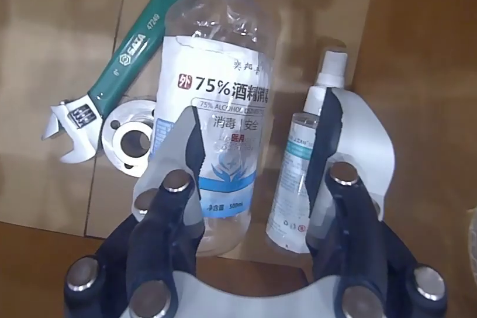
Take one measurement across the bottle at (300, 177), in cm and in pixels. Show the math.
Real span ≈ 13.3 cm
Edges: (285, 248), (328, 50)
Span in the image = √((328 − 285)² + (248 − 50)²) = 203 px
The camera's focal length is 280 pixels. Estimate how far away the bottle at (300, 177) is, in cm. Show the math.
Depth = focal length × real span / span in the image = 280 × 13.3 / 203 = 18.3 cm
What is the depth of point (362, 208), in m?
0.08
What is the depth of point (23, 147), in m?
0.20
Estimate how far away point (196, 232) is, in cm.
8.8
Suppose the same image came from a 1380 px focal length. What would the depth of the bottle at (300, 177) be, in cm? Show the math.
Depth = focal length × real span / span in the image = 1380 × 13.3 / 203 = 90.4 cm
